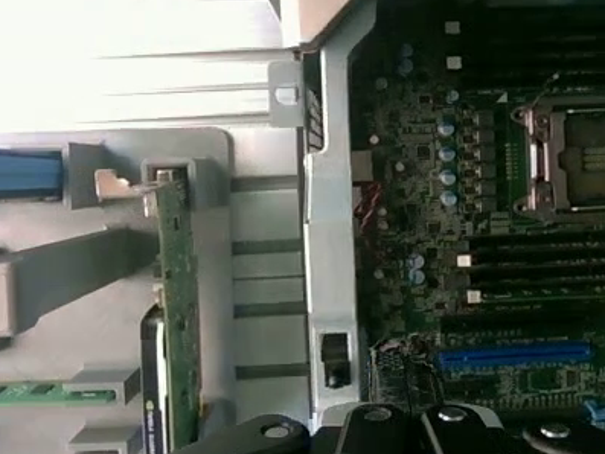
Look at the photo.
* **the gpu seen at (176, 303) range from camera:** 32.3 centimetres
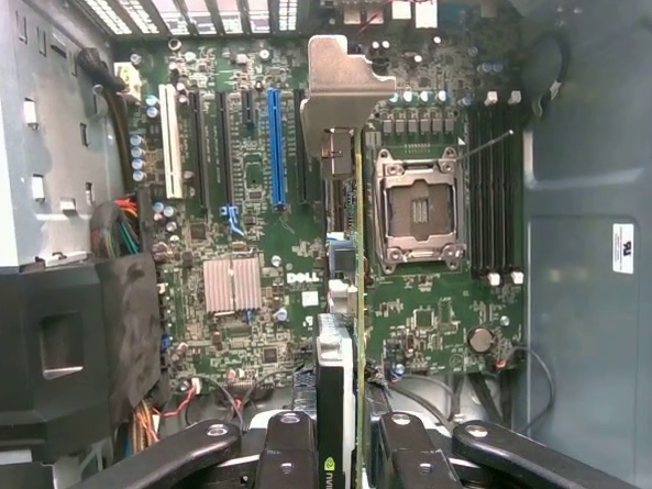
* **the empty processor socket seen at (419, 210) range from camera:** 36.2 centimetres
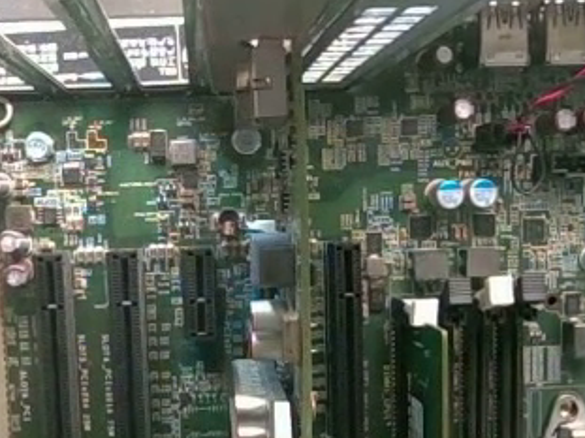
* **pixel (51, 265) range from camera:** 20.1 centimetres
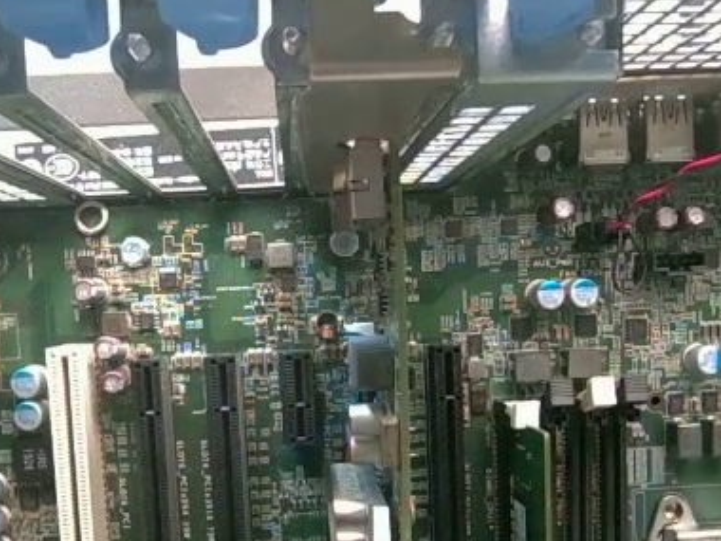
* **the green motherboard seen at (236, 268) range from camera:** 21.0 centimetres
